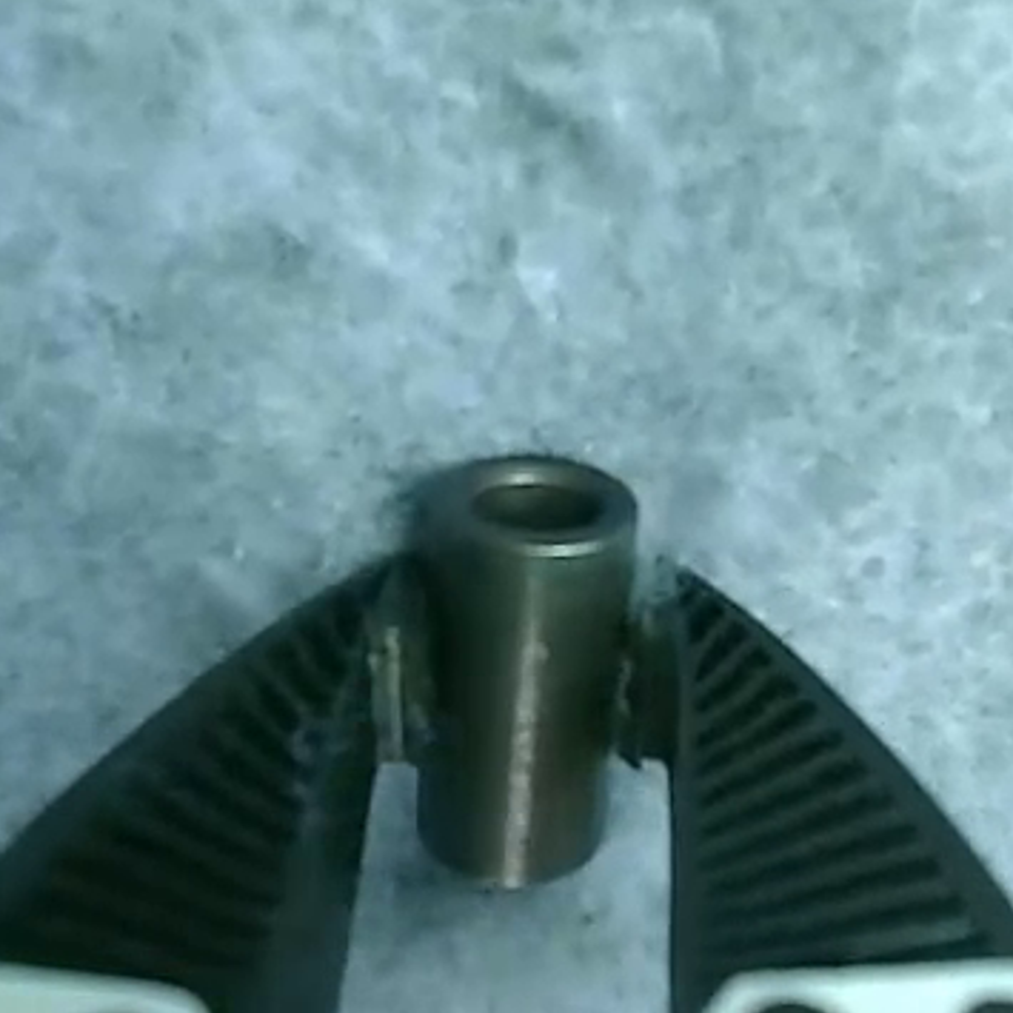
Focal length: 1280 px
Query: The dark metal sleeve near (526, 672): how long?
Options: 7 centimetres | 1 centimetre | 4 centimetres | 2 centimetres
Result: 4 centimetres
Query: Is the dark metal sleeve near (526, 672) more than 3 centimetres in width?
Options: Yes | No
Result: No
